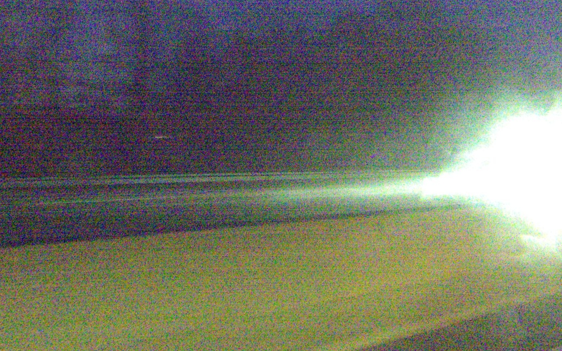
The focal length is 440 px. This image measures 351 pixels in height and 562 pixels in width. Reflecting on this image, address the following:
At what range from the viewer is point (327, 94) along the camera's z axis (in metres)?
44.2

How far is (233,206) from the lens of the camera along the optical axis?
51.4ft

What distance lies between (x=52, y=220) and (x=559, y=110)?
56403 mm

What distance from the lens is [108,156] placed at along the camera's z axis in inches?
1230

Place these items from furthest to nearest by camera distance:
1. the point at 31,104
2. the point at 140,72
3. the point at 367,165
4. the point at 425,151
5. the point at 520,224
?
the point at 425,151 → the point at 367,165 → the point at 140,72 → the point at 31,104 → the point at 520,224

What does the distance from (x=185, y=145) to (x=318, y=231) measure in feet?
108

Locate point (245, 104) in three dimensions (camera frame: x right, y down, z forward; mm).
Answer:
(-3189, -6255, 40160)

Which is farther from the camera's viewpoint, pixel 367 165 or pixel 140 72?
pixel 367 165

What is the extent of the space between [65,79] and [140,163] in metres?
10.6

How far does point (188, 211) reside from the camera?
47.3ft

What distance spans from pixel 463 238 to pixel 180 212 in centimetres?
1093

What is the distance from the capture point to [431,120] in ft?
181

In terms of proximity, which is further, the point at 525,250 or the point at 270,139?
the point at 270,139

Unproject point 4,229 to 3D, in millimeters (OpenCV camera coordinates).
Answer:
(-6831, 1252, 11166)

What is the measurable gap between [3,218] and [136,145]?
20.8m

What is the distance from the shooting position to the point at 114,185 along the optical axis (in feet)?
91.3

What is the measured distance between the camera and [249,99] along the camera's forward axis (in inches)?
1596

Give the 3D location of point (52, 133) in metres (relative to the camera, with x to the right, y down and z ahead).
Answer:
(-15.76, -2.80, 30.63)

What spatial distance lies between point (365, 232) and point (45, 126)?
1266 inches

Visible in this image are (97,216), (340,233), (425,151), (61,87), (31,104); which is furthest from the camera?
(425,151)

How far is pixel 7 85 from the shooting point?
1225 inches

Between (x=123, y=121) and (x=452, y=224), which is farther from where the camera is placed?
(x=123, y=121)

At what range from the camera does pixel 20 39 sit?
3224cm
